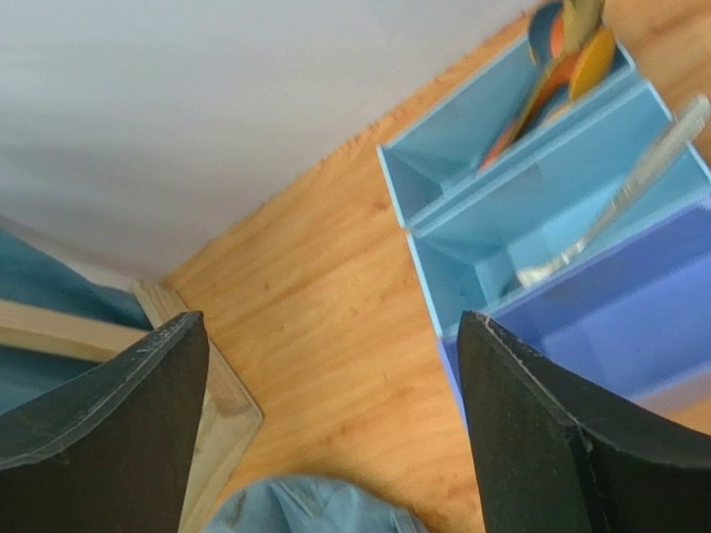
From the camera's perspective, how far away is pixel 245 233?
67.4 cm

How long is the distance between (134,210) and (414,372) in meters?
0.347

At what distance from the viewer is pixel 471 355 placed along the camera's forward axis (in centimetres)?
13.2

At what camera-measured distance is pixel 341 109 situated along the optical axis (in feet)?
1.861

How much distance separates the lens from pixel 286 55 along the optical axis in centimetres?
50.2

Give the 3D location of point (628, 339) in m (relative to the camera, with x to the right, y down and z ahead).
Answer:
(0.161, 0.043, 0.380)

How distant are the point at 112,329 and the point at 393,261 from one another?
0.277 meters

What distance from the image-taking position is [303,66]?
0.516 meters

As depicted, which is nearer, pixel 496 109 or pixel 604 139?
pixel 604 139

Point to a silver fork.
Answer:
(622, 192)

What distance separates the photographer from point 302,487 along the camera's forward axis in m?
0.469

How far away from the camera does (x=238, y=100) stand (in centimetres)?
53.6

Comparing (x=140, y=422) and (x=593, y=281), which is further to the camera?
(x=593, y=281)

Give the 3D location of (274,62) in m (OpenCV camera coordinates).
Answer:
(-0.066, -0.165, 0.506)

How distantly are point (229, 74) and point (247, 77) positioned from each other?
0.050 ft

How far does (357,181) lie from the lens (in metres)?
0.580

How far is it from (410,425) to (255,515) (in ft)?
0.421

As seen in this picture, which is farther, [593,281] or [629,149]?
[629,149]
